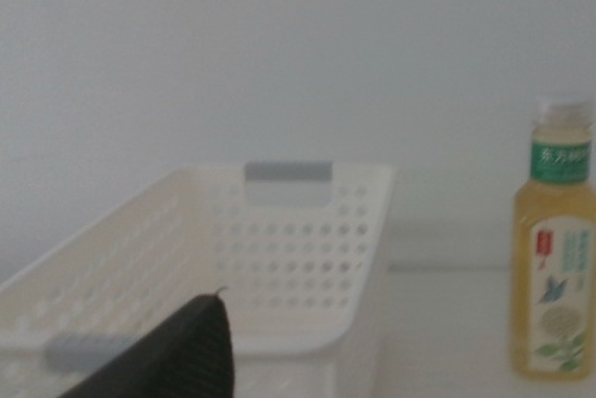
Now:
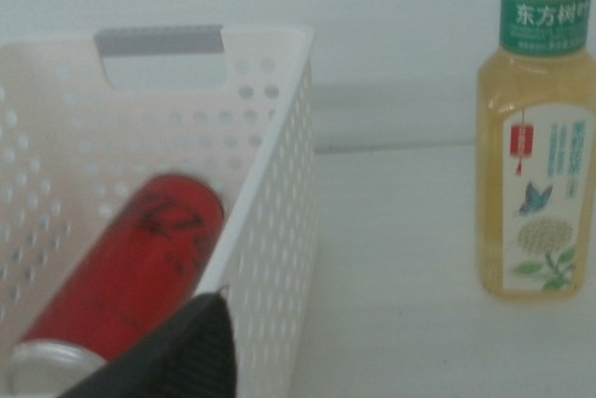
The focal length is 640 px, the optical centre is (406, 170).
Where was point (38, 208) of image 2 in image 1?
[184, 289]
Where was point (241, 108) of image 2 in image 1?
[338, 222]
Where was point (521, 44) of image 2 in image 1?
[544, 175]
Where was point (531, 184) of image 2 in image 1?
[551, 278]
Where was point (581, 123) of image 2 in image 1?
[586, 232]
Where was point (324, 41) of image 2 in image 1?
[396, 182]
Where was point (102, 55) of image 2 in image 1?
[247, 180]
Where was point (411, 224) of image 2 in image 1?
[458, 324]
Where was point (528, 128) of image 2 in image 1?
[549, 233]
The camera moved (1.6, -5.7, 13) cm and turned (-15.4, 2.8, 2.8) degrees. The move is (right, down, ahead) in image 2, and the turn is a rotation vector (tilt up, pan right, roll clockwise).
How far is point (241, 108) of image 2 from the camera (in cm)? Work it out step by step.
In image 1: (338, 222)
Lens distortion: small
Corrected for the turn = (338, 222) rotated by (15.4, -2.8, -2.8) degrees = (303, 52)
Shift in x = 303 - 241 = 62 px
Pixels from centre = 303 - 406 = -103 px
Depth = (focal length * move right - pixels from centre * move ahead) / shift = (640 * 1.6 - (-103) * 13) / 62 = (1024 - (-1339)) / 62 = 2363 / 62 = 38.1 cm
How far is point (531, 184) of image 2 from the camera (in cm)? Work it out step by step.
In image 1: (551, 278)
Lens distortion: small
Corrected for the turn = (551, 278) rotated by (15.4, -2.8, -2.8) degrees = (518, 98)
Shift in y = 98 - 184 = -86 px
Pixels from centre = 98 - 170 = -72 px
Depth = (focal length * move down - pixels from centre * move ahead) / shift = (640 * (-5.7) - (-72) * 13) / (-86) = (-3648 - (-936)) / (-86) = -2712 / (-86) = 31.5 cm
